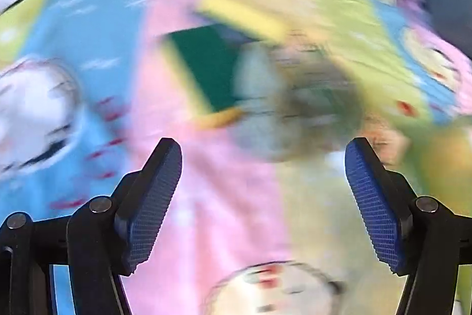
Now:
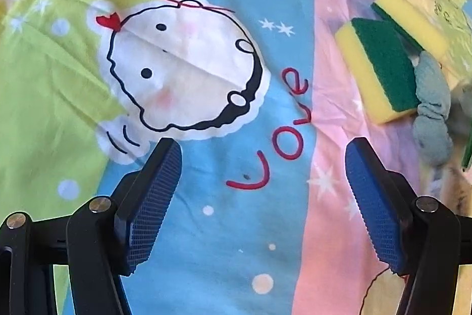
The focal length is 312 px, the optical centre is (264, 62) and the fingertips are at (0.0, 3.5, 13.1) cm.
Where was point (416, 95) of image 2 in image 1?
[233, 93]
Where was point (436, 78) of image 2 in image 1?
[264, 68]
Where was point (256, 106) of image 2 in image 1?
[76, 137]
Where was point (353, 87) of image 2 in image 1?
[178, 99]
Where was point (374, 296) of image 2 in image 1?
[226, 302]
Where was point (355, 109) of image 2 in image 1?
[179, 121]
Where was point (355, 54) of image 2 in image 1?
[178, 67]
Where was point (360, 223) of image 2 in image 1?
[189, 231]
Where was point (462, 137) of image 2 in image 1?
[314, 123]
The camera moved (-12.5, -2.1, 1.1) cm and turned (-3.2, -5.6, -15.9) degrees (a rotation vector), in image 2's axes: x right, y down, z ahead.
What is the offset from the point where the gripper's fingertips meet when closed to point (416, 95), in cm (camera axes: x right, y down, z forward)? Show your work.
Match in image 1: (233, 93)
Lens distortion: too large to triangulate
Depth ≈ 23.7 cm
Right of the camera ≈ 12.6 cm
Down from the camera ≈ 2.8 cm
From the fingertips = (right, down, depth) - fingertips = (12.6, 2.8, 23.7) - (0.0, 3.5, 13.1) = (12.6, -0.7, 10.6) cm
Between the fingers? no
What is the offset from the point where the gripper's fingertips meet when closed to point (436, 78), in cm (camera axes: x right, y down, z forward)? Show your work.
Match in image 1: (264, 68)
Lens distortion: too large to triangulate
Depth ≈ 23.5 cm
Right of the camera ≈ 14.6 cm
Down from the camera ≈ 1.4 cm
From the fingertips = (right, down, depth) - fingertips = (14.6, 1.4, 23.5) - (0.0, 3.5, 13.1) = (14.6, -2.1, 10.4) cm
Between the fingers? no
